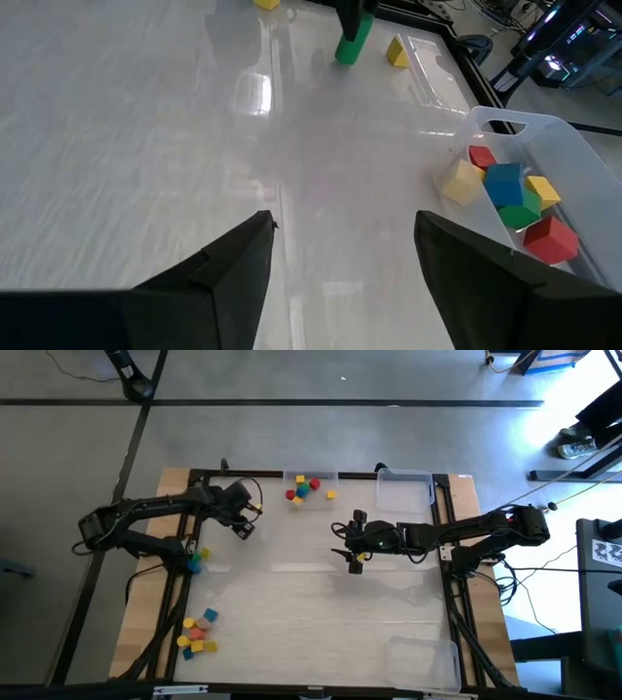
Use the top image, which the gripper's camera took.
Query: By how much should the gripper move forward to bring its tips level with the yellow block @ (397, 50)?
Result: 15.6 in.
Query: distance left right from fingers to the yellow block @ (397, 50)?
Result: Right 4.5 in.
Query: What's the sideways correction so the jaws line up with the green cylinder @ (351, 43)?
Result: Right 1.7 in.
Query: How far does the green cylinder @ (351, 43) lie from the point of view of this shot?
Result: 15.9 in.
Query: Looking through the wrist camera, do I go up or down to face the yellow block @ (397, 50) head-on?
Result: Up.
